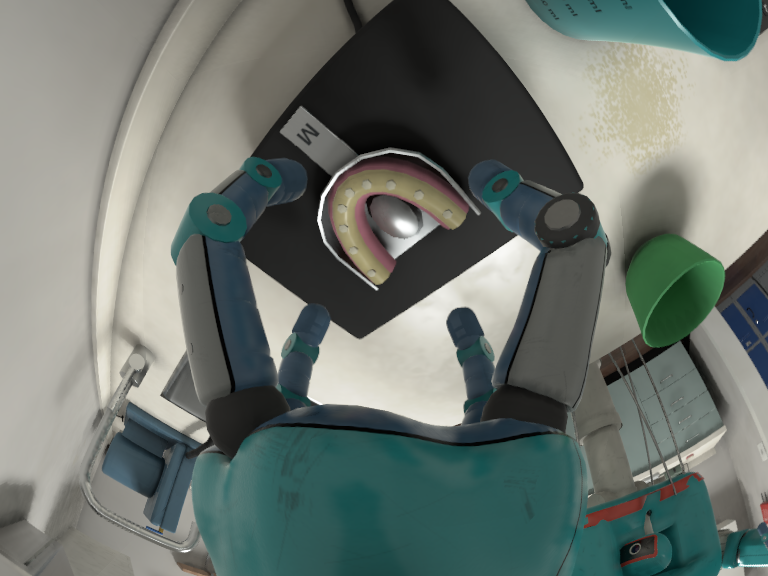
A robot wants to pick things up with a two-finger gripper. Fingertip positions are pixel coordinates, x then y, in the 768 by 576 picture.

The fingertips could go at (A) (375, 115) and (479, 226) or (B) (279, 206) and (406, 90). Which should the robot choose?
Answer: A

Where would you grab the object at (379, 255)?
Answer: [[329, 255], [451, 148]]

